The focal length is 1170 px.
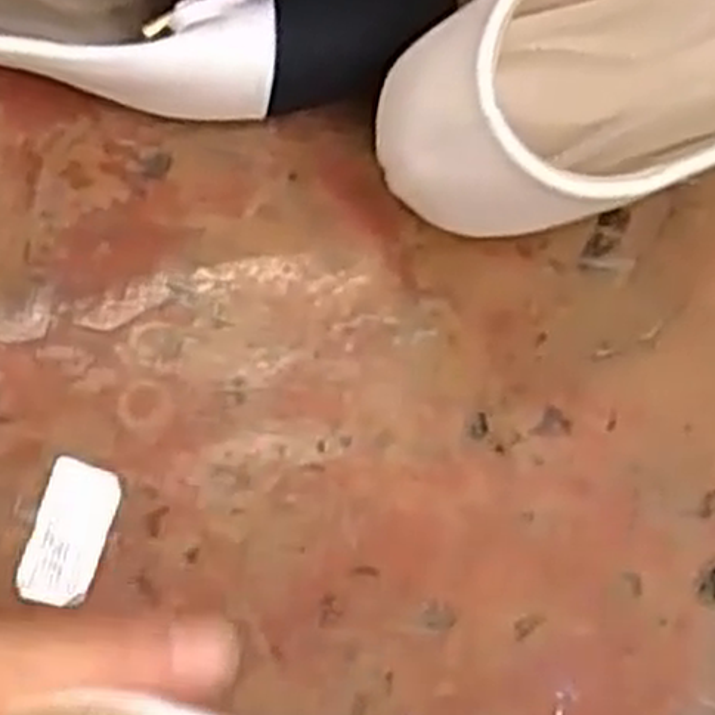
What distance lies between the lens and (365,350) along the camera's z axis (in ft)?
1.156

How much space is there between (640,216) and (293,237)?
0.364ft

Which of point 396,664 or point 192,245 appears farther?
point 192,245

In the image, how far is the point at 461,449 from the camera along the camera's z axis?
1.115ft

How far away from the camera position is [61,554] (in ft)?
1.066

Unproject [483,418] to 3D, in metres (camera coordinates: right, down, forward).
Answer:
(0.037, 0.018, 0.342)

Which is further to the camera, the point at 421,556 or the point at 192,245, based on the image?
the point at 192,245

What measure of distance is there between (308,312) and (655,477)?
0.114 meters

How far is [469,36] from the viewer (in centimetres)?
31.6

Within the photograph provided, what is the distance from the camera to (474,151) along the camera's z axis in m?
0.306

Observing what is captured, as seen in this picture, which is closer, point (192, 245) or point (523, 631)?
point (523, 631)

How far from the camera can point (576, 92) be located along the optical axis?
361 mm

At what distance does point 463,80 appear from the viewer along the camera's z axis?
12.01 inches

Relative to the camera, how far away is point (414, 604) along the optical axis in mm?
321

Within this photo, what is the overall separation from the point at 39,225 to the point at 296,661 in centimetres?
15.6

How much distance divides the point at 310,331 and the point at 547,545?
0.094 metres

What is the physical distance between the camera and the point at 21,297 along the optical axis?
0.356 metres

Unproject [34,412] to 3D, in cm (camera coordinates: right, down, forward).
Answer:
(-9.3, 1.6, 33.9)

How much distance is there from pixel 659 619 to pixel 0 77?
26.3cm

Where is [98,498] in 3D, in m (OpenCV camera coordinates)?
(-0.073, 0.040, 0.331)

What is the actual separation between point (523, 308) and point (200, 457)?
108 millimetres
